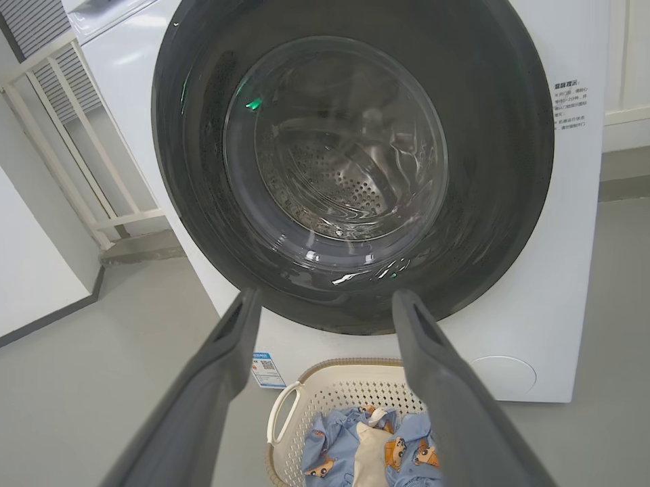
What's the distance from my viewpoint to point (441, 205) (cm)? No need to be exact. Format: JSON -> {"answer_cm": 40}
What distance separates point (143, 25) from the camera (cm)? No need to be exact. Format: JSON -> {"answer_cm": 38}
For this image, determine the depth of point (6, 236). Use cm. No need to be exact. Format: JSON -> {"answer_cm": 125}
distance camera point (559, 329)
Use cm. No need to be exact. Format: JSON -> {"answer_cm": 45}
